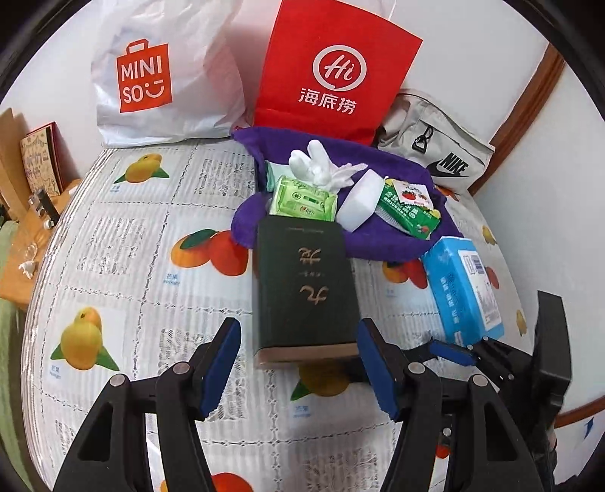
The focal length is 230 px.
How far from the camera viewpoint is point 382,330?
239mm

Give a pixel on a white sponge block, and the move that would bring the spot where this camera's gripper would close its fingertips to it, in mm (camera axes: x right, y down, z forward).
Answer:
(360,204), offset (71, -101, 120)

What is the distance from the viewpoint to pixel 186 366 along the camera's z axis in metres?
0.074

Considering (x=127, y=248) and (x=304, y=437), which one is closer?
(x=304, y=437)

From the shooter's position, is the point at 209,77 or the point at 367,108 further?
the point at 367,108

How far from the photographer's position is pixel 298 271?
173 millimetres

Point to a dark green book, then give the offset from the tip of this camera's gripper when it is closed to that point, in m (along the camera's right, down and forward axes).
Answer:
(304, 287), offset (0.005, -0.017, 0.038)

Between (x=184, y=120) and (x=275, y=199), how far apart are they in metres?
0.191

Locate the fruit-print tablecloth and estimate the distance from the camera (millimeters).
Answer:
(132,265), 195 millimeters

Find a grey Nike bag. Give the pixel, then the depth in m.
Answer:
(434, 148), 0.380 m

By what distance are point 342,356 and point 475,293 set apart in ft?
0.693

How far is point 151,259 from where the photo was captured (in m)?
0.205

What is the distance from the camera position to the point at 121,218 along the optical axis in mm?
215

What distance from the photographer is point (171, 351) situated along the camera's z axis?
0.170 metres

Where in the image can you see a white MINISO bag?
(159, 72)

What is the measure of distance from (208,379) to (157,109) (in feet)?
1.056

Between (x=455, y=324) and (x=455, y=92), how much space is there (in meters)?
0.567

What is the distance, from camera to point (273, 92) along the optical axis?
0.300 meters

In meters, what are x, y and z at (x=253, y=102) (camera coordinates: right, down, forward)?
(-0.079, -0.281, 0.331)

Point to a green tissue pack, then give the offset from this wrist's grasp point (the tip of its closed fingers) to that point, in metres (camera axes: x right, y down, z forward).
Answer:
[302,199], offset (0.005, -0.102, 0.110)

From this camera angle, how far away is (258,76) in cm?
29.9

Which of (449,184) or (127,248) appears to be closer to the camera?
(127,248)

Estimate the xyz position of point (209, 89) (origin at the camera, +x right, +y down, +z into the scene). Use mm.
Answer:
(-117, -228, 226)
